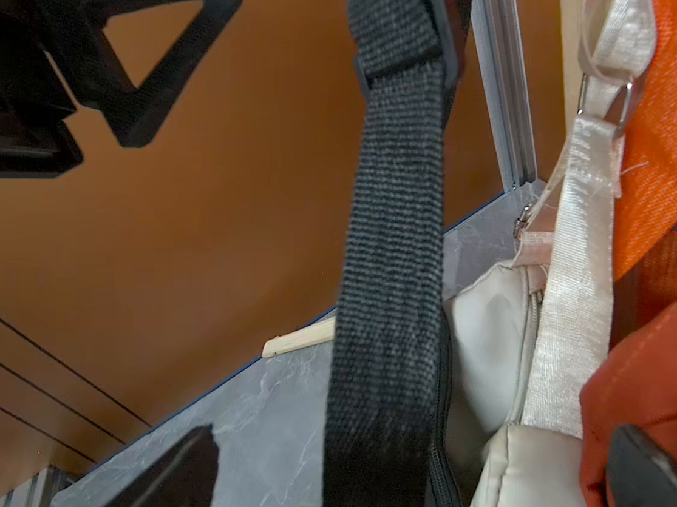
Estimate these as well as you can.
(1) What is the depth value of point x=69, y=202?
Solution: Roughly 449mm.
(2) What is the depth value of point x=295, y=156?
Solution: Roughly 497mm.
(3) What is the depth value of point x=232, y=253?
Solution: Roughly 535mm.
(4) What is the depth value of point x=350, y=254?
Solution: Roughly 90mm.
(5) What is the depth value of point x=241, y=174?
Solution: Roughly 488mm.
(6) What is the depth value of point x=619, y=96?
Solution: Roughly 133mm.
